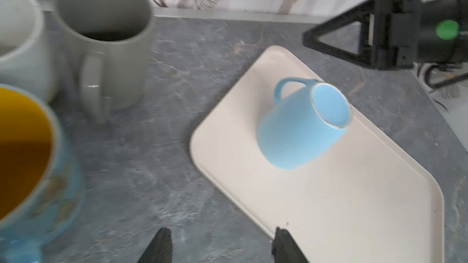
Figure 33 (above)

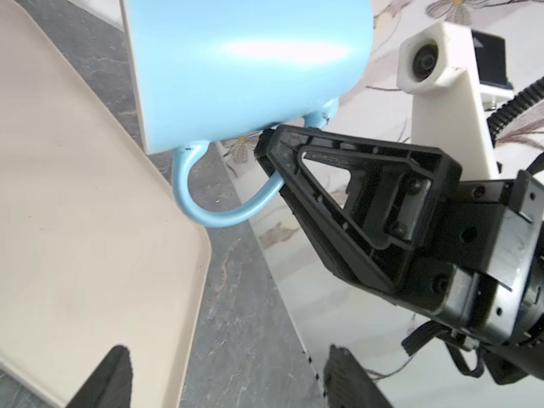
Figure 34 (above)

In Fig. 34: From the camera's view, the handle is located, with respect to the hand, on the left.
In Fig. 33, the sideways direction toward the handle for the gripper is left.
